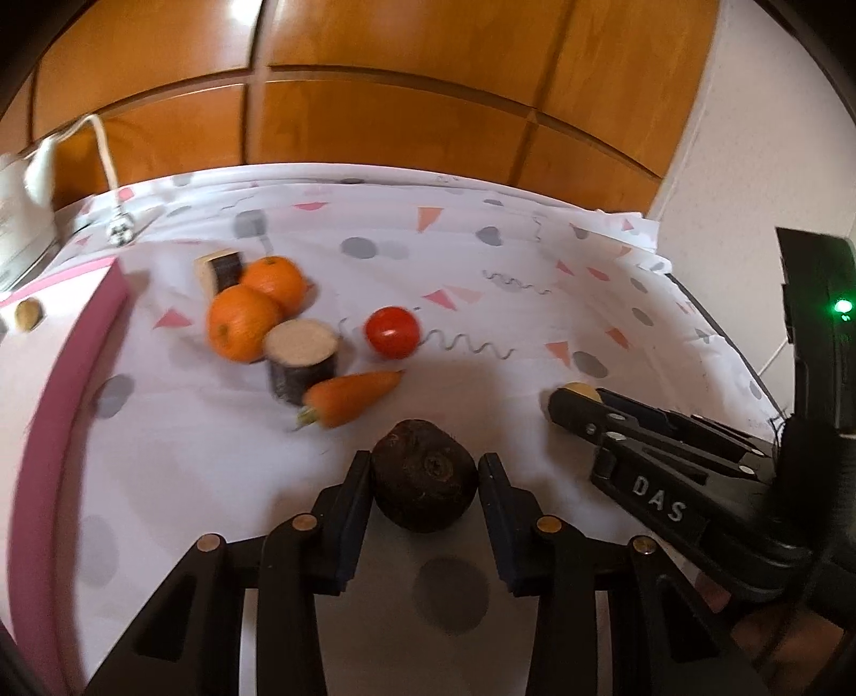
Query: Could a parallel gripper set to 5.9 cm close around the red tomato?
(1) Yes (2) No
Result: 1
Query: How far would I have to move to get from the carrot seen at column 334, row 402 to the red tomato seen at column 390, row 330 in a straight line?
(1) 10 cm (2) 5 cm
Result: 2
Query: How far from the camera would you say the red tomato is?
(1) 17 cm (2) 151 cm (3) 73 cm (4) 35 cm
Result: 1
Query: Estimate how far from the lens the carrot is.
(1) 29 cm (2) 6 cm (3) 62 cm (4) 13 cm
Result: 4
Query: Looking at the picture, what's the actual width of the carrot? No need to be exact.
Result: 2 cm
